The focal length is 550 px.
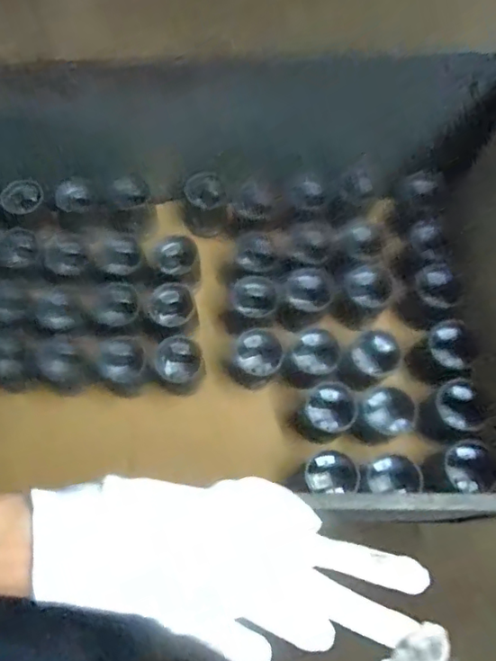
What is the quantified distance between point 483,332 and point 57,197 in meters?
0.903

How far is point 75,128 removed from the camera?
1.109 m

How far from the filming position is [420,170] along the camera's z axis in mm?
1161

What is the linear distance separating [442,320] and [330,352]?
0.225 meters

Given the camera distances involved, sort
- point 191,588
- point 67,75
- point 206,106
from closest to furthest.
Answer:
point 191,588 < point 67,75 < point 206,106

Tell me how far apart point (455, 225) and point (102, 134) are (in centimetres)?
72.4

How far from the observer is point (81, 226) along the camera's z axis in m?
1.215

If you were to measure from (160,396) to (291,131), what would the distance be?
0.609 metres

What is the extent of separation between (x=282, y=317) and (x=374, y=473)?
35.0cm

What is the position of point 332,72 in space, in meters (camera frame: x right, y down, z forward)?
(0.154, -0.503, 1.142)

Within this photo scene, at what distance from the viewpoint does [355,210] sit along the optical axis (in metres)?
1.183

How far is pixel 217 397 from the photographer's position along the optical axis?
110.5cm

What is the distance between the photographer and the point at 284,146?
46.91 inches

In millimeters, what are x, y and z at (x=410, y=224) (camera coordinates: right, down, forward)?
(309, -206, 1152)

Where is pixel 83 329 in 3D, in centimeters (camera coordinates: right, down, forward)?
(-33.4, 0.0, 105.7)

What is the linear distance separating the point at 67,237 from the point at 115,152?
20.9 centimetres

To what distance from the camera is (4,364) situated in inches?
40.87

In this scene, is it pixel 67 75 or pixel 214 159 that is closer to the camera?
pixel 67 75

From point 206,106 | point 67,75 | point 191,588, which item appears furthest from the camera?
point 206,106

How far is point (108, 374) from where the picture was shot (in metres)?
1.040

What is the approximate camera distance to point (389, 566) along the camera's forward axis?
32.1 cm

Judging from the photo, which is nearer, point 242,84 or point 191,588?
point 191,588

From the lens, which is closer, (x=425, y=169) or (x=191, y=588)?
(x=191, y=588)
